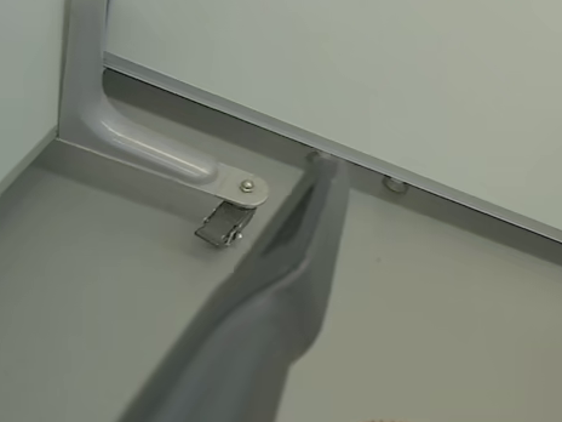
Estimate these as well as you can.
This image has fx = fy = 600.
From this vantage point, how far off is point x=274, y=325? About 0.083 m
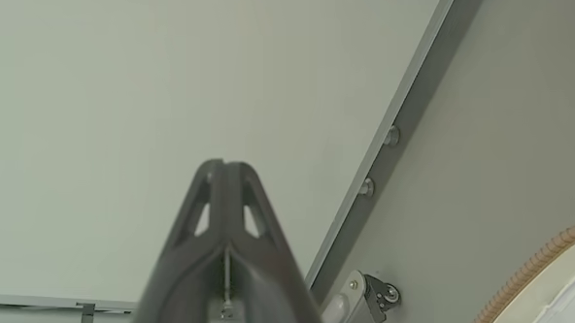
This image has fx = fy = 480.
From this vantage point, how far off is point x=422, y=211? About 0.782 m
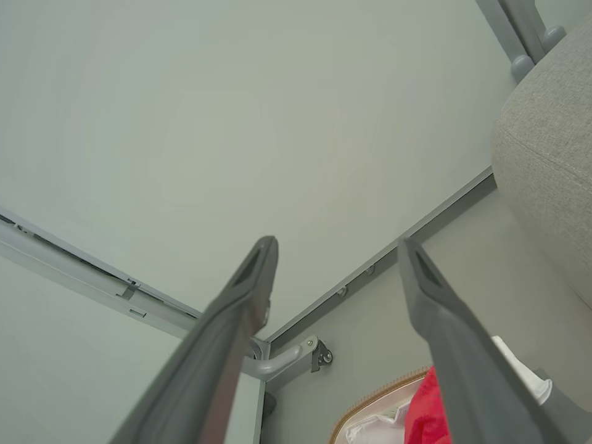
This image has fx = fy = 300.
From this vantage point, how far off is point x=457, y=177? About 0.637 m
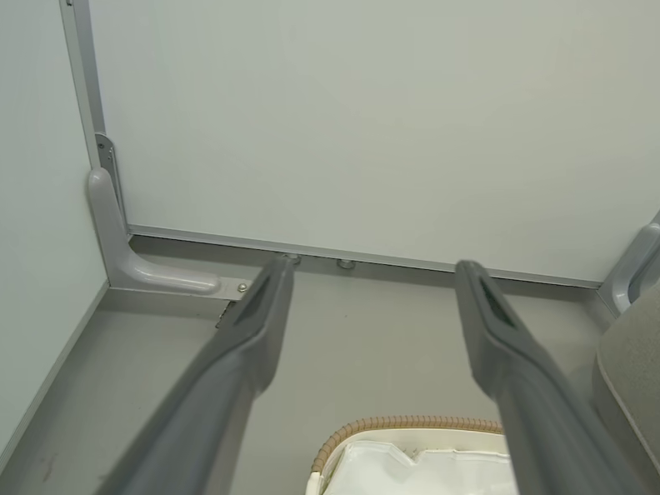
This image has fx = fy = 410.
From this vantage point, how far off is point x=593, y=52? About 0.528 m
